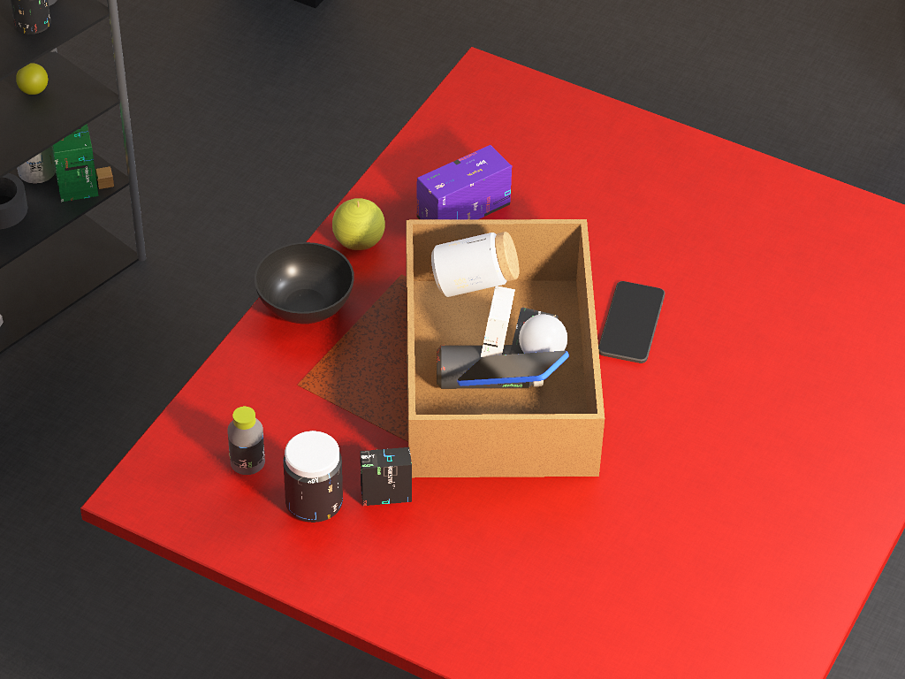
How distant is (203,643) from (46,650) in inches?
10.29

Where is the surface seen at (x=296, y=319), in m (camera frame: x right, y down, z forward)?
(-0.222, -0.028, 3.261)

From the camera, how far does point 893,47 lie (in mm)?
4915

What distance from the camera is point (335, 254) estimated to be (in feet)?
10.94

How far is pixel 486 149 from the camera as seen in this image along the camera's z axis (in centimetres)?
345.0

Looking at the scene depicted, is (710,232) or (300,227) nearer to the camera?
(710,232)

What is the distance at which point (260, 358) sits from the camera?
3.26 metres

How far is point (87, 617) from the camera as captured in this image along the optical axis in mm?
3859

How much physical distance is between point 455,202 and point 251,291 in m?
1.06

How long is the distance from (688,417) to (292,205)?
5.064 ft

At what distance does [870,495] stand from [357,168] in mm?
1786

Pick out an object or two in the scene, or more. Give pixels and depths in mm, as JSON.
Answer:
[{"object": "jar", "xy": [313, 476], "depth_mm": 2990}, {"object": "box", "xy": [466, 187], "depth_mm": 3396}]

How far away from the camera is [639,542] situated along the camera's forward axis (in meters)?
3.05

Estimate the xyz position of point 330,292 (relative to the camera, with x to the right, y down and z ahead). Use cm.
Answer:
(-17.8, -6.9, 334.3)

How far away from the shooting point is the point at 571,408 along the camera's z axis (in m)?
3.20

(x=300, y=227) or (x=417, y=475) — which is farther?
(x=300, y=227)

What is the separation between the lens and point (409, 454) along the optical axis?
9.978 ft

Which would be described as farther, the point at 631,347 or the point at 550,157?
the point at 550,157
